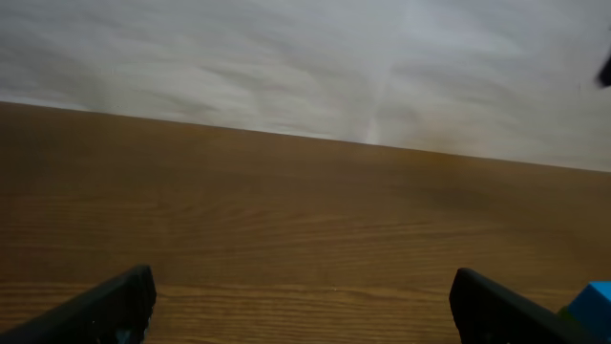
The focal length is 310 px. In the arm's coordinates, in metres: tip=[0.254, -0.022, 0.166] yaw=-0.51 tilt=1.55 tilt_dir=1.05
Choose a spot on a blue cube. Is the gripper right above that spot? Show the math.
Blue cube: at (595, 308)
Where the gripper would land: below the image
Error right in the image ≈ 0.221 m
Error up in the image ≈ 0.091 m
Image right, in the arm's axes = (cos(yaw), sin(yaw)) = (cos(-0.51), sin(-0.51)) = (0.873, -0.488)
Image up, in the arm's axes = (-sin(yaw), cos(yaw)) = (0.488, 0.873)
Move = error right × image right + error up × image up = 0.221 × (0.873, -0.488) + 0.091 × (0.488, 0.873) = (0.237, -0.028) m
New position = tip + move = (0.254, -0.022) + (0.237, -0.028) = (0.491, -0.050) m
Length of the move = √(0.237² + (-0.028)²) = 0.239 m
Lined up (within 0.02 m)? 0.239 ≥ 0.02, so no
